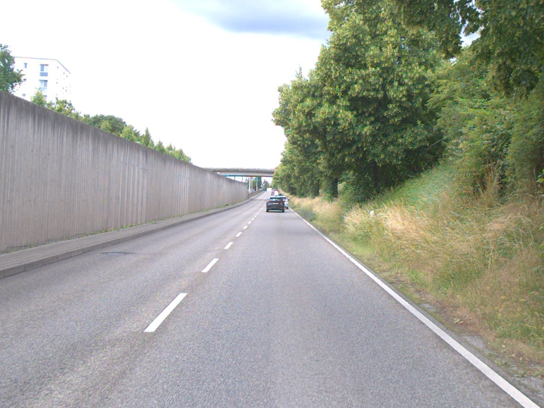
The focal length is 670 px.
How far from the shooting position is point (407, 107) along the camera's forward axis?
85.9 feet

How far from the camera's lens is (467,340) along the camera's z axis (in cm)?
725

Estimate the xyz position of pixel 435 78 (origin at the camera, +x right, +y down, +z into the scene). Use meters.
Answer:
(6.22, -4.55, 25.38)

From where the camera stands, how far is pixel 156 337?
7298 millimetres

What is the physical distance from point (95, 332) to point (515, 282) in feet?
18.2

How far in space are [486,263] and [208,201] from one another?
1930 inches

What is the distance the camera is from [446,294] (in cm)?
1046

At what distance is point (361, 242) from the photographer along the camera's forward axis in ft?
68.1

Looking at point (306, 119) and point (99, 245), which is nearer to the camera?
point (99, 245)

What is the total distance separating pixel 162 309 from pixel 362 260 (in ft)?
26.4

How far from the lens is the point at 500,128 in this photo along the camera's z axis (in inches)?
608

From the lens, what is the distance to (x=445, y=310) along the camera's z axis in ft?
30.1

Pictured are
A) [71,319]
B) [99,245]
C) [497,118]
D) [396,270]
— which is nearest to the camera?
[71,319]

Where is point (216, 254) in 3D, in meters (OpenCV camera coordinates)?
(-1.45, 1.26, 17.81)

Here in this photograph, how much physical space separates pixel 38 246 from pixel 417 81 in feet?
51.9

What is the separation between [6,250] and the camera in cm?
1487

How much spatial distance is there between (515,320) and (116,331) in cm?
457

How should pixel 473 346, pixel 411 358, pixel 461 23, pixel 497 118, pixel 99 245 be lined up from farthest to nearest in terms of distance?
pixel 99 245 → pixel 497 118 → pixel 461 23 → pixel 473 346 → pixel 411 358

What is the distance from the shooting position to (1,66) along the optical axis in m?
66.2

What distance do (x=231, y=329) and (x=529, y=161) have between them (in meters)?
7.65

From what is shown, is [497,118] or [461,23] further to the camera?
[497,118]

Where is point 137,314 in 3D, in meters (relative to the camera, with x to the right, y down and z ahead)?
(-1.72, 1.34, 8.69)
